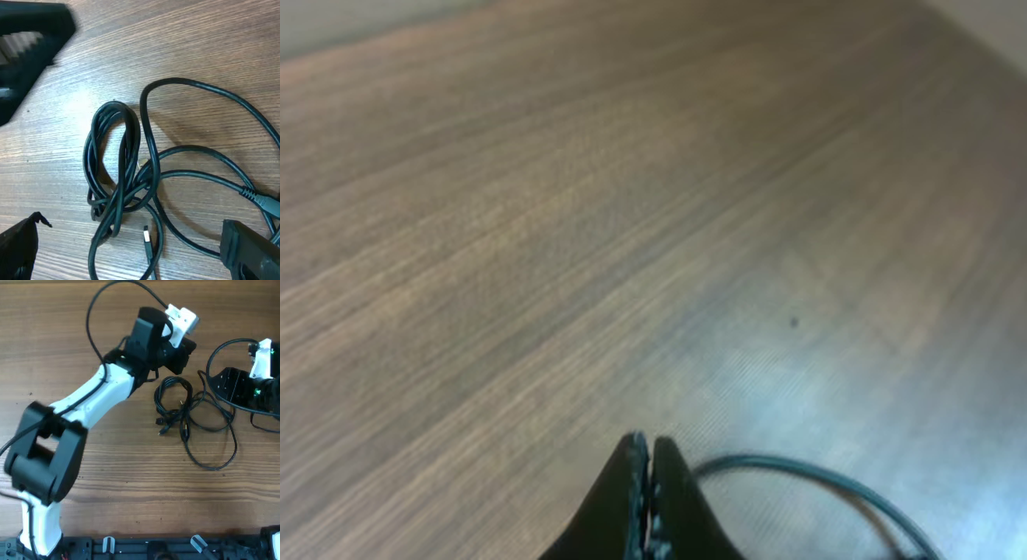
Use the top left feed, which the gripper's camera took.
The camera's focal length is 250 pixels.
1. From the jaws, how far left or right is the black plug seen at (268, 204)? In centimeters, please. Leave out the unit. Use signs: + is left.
-11.2
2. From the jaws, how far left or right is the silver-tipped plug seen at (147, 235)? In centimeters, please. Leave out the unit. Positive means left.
-1.5
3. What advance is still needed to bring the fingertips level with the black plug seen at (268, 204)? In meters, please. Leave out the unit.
0.096
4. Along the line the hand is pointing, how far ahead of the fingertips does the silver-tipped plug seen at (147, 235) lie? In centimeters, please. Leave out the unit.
12.5
